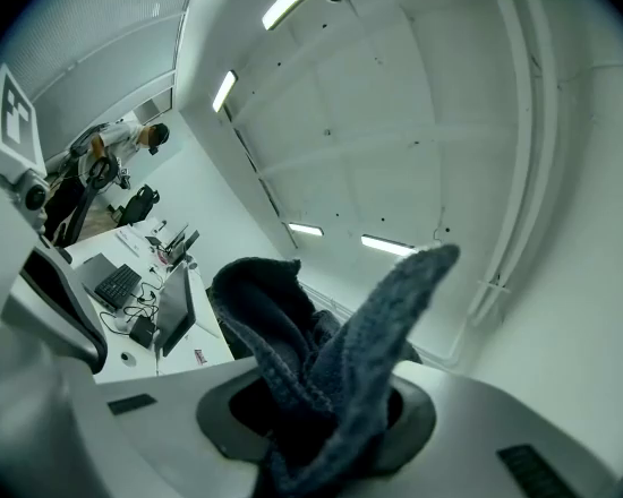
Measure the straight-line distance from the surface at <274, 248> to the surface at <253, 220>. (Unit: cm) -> Approximately 115.0 cm
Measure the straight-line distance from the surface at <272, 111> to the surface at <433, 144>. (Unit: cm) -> Approximately 287.6 cm
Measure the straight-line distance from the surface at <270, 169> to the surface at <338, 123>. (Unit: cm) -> Approximately 227.4 cm
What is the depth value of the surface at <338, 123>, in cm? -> Approximately 221.1 cm
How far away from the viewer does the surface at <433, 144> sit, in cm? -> Approximately 152.6 cm
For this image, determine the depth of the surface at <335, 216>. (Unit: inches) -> Approximately 147.9 in
